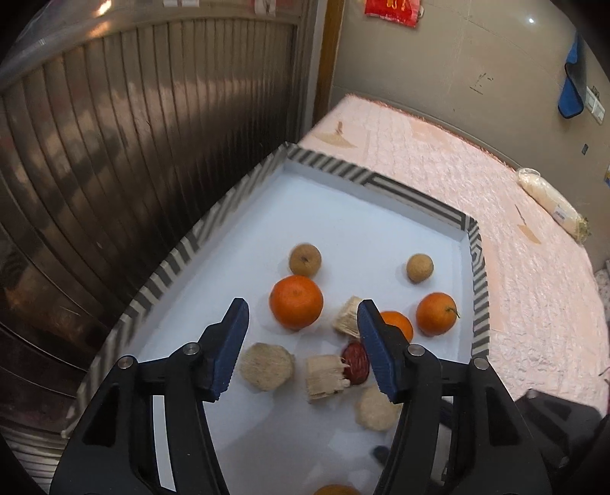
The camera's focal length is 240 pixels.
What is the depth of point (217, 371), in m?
0.069
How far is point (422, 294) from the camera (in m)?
0.175
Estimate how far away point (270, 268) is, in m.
0.176
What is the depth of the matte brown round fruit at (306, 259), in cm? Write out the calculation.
True span ≈ 2.3 cm
Edge pixels: (289, 256), (321, 263)
Span in the image = √((321 − 289)² + (263 − 256)²) = 33 px
Distance = focal length × true span ÷ span in the image = 240 × 2.3 ÷ 33 = 16.7 cm
